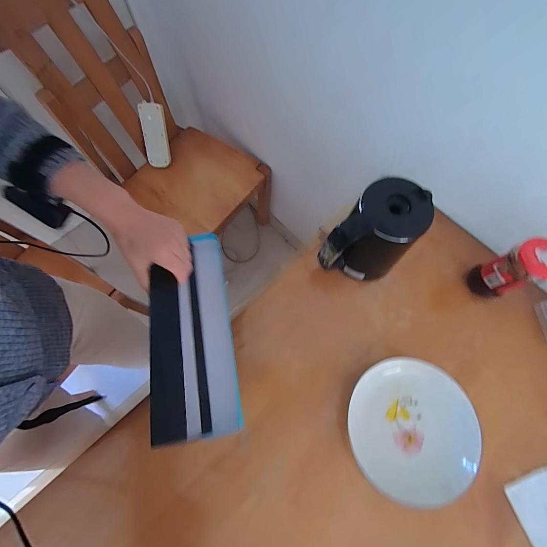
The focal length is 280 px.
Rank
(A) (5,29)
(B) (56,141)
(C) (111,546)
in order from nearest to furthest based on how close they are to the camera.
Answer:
(B) (56,141)
(C) (111,546)
(A) (5,29)

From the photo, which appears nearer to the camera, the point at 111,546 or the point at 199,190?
the point at 111,546

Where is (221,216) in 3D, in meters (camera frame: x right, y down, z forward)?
(-0.192, -0.211, 1.025)

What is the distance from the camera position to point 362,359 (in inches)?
20.08

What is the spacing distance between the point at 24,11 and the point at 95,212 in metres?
0.80

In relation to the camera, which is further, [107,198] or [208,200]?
[208,200]

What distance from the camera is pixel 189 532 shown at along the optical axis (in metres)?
0.42

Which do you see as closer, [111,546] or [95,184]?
[95,184]

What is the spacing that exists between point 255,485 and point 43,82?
1073mm

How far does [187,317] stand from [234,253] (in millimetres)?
1064

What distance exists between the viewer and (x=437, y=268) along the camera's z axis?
0.57 meters

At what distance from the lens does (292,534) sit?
0.41m

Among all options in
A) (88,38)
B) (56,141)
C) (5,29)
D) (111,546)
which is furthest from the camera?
(88,38)

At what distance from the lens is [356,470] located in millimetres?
433

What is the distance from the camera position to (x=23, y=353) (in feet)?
0.87

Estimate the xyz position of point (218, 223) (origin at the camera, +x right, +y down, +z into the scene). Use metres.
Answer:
(-0.203, -0.186, 1.026)

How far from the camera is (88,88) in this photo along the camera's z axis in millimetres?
822

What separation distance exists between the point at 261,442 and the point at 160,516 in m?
0.18

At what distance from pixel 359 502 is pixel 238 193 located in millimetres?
932

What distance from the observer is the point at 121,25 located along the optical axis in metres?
0.83

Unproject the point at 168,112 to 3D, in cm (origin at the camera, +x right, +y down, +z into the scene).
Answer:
(-42.1, -64.6, 111.9)

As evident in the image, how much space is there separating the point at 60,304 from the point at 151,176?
0.74 metres

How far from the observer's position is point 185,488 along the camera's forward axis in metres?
0.44
